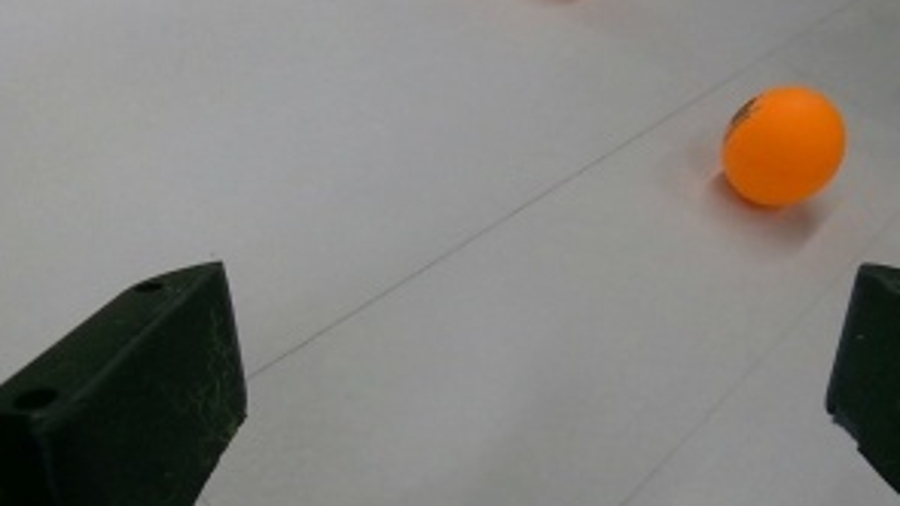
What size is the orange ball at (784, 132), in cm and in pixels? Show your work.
Actual size ≈ 3.9 cm
Edge pixels: (784, 86), (784, 205)
Apparent size = 205 - 86 = 119 px
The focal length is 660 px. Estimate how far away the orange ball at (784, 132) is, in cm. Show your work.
Depth = focal length * actual size / apparent size = 660 * 3.9 / 119 = 21.6 cm
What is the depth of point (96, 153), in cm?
21.9
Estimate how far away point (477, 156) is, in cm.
24.1
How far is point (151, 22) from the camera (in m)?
0.267
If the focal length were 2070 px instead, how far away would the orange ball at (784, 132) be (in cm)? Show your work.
Depth = focal length * actual size / apparent size = 2070 * 3.9 / 119 = 67.8 cm
